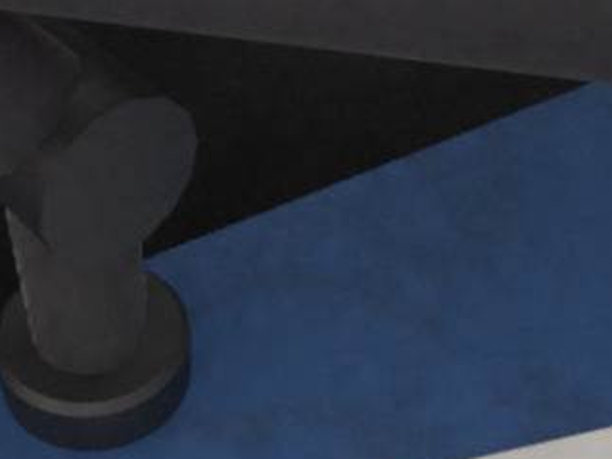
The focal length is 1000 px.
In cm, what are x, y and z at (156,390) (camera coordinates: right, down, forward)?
(-6.5, 7.0, 43.1)

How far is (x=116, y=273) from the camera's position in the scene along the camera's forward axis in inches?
15.57

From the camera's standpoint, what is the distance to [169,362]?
1.439 ft

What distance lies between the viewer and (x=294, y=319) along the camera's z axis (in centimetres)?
50.5

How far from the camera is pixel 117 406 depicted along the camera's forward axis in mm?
423

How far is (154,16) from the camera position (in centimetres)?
28.1

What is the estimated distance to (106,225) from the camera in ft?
1.166

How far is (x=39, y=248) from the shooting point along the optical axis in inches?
14.76

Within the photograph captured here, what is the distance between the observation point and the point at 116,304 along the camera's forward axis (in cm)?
40.7

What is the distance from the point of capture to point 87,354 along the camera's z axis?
420 millimetres
